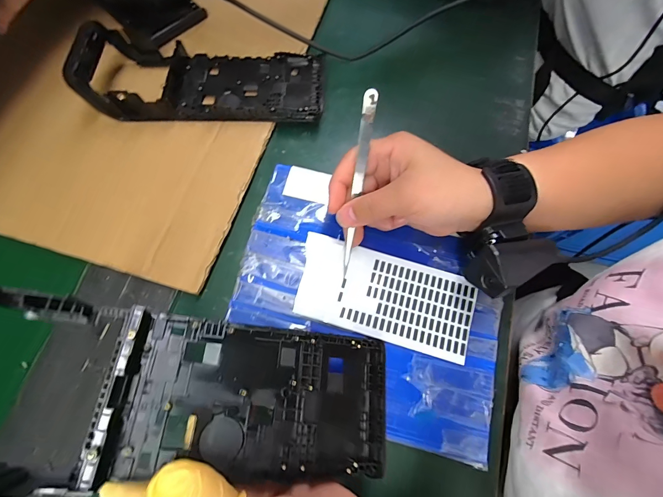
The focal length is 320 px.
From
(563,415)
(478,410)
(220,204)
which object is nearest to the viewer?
(563,415)

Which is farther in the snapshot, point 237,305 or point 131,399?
point 237,305

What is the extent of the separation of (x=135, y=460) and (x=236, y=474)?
0.157 ft

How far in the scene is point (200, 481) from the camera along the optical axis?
134 mm

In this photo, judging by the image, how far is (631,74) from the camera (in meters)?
0.520

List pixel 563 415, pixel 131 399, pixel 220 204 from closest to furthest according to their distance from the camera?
pixel 131 399, pixel 563 415, pixel 220 204

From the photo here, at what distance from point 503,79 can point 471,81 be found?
0.122ft

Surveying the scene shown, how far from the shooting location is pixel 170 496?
5.13 inches

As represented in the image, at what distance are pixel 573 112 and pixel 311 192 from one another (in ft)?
1.854

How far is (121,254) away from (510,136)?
0.379 m

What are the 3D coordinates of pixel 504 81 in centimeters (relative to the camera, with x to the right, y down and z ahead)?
(18.7, -18.2, 34.3)

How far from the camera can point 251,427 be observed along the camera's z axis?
0.562 feet

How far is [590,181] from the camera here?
229 millimetres

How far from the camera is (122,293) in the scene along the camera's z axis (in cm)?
25.0

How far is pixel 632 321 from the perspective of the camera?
191mm

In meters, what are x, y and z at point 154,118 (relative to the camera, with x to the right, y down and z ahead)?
(-0.169, -0.124, 0.297)

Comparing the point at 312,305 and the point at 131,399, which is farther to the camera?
the point at 312,305

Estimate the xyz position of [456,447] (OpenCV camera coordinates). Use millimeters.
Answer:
(86, 137, 224)

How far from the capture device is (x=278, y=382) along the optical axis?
0.183 meters

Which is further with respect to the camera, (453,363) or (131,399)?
(453,363)

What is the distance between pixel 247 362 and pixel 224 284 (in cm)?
9.3

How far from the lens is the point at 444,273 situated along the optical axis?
0.256 metres

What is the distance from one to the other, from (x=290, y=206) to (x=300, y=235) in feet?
0.095
